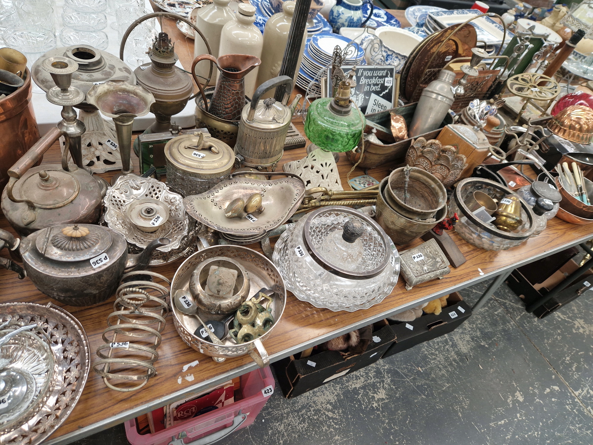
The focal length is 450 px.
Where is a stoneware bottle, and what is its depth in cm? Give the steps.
Position in the image: (243, 41)
Endpoints: (239, 4), (249, 96)
Apparent size = sqrt((249 - 239)^2 + (96 - 4)^2) = 93 px
Physical size: about 22.6 cm
Depth = focal length * physical size / apparent size = 450 * 22.6 / 93 = 109.4 cm
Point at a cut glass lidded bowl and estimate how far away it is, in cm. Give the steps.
Position in the image: (337, 259)
Endpoints: (274, 246), (398, 272)
Apparent size = sqrt((398 - 274)^2 + (272 - 246)^2) = 127 px
Physical size: about 24.3 cm
Depth = focal length * physical size / apparent size = 450 * 24.3 / 127 = 86.1 cm
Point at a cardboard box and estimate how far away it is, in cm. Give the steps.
Position in the image: (330, 364)
Endpoints: (280, 384), (395, 337)
Apparent size = sqrt((395 - 280)^2 + (384 - 337)^2) = 124 px
Physical size: about 34.9 cm
Depth = focal length * physical size / apparent size = 450 * 34.9 / 124 = 126.7 cm
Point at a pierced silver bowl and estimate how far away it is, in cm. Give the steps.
Position in the image: (167, 230)
Endpoints: (110, 187), (193, 252)
Apparent size = sqrt((193 - 110)^2 + (252 - 187)^2) = 105 px
Physical size: about 20.4 cm
Depth = focal length * physical size / apparent size = 450 * 20.4 / 105 = 87.4 cm
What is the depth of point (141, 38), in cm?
132.8
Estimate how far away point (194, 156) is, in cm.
87.3
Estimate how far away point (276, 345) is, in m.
0.83
